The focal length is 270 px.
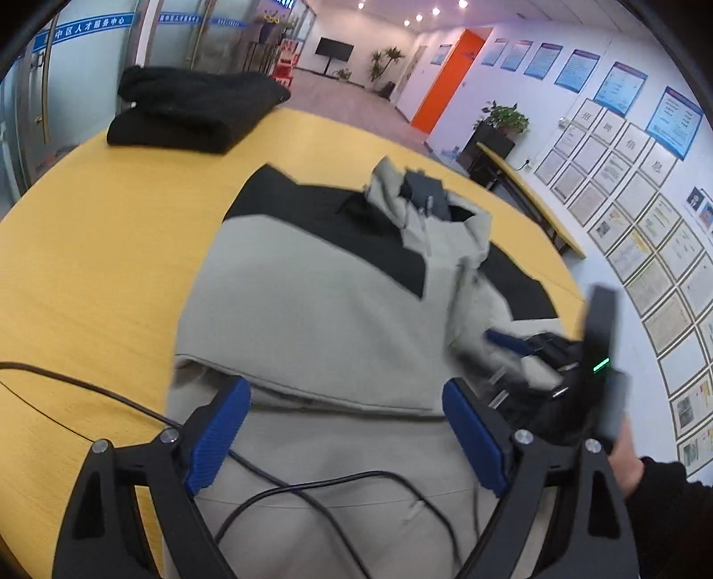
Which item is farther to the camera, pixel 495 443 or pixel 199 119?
pixel 199 119

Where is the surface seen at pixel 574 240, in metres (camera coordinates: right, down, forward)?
(1.556, -0.446, 1.342)

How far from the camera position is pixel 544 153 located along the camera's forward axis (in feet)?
5.36

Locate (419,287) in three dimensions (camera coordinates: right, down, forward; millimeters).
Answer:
(87, -22, 313)

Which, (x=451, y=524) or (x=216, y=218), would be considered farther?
(x=216, y=218)

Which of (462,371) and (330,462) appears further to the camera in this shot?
(462,371)

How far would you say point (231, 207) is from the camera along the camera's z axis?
0.28 metres

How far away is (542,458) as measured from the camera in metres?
0.06

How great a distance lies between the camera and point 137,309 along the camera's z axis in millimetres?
189

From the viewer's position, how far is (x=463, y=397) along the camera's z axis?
93 mm

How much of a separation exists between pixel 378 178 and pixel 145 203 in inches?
13.40

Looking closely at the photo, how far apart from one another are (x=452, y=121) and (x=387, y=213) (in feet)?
13.19

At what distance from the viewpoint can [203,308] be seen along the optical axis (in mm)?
181

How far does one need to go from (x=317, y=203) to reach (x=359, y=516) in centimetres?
34.7

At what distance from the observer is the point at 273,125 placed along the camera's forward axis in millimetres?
517

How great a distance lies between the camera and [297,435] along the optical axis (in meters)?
0.18

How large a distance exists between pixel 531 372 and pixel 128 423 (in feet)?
1.08

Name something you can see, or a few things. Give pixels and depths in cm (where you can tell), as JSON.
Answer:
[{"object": "folded black garment", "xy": [195, 111], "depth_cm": 32.5}, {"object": "black cable", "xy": [320, 484]}, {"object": "yellow table", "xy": [89, 267]}]
